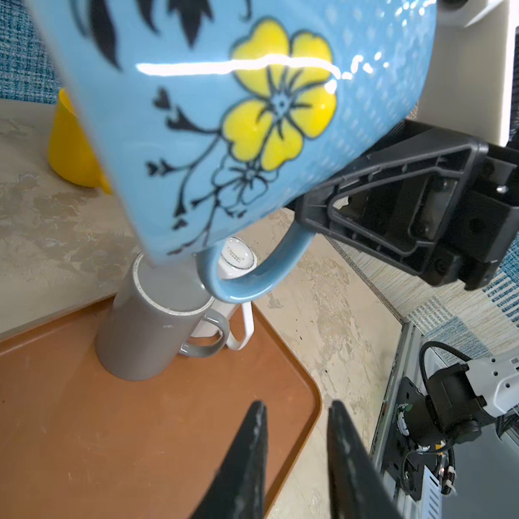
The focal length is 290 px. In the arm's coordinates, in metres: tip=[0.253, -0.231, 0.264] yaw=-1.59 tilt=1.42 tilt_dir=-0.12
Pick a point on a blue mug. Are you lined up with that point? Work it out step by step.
Blue mug: at (232, 100)
Spot straight below the gripper: (298, 418)
Offset right in the image ≈ -0.058 m
Offset up in the image ≈ 0.011 m
Image right, in the arm's axes = (cos(yaw), sin(yaw)) = (cos(-1.59), sin(-1.59)) = (-0.019, -1.000)
Image up, in the arm's axes = (-sin(yaw), cos(yaw)) = (1.000, -0.019)
Move = offset right · image right + offset up · image up = -0.058 · (-0.019, -1.000) + 0.011 · (1.000, -0.019) = (0.012, 0.058) m
New position = tip + move = (0.253, -0.231) + (0.012, 0.058) = (0.265, -0.173) m
Length of the move = √(0.012² + 0.058²) = 0.059 m
Lined up (within 0.02 m)? 0.059 ≥ 0.02, so no
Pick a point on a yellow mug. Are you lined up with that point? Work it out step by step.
Yellow mug: at (73, 161)
Spot straight below the gripper: (298, 418)
Offset right in the image ≈ -0.213 m
Offset up in the image ≈ 0.320 m
Image right, in the arm's axes = (cos(yaw), sin(yaw)) = (cos(-1.59), sin(-1.59)) = (-0.019, -1.000)
Image up, in the arm's axes = (-sin(yaw), cos(yaw)) = (1.000, -0.019)
Move = offset right · image right + offset up · image up = -0.213 · (-0.019, -1.000) + 0.320 · (1.000, -0.019) = (0.324, 0.207) m
New position = tip + move = (0.253, -0.231) + (0.324, 0.207) = (0.577, -0.024) m
Length of the move = √(0.324² + 0.207²) = 0.384 m
Lined up (within 0.02 m)? 0.384 ≥ 0.02, so no
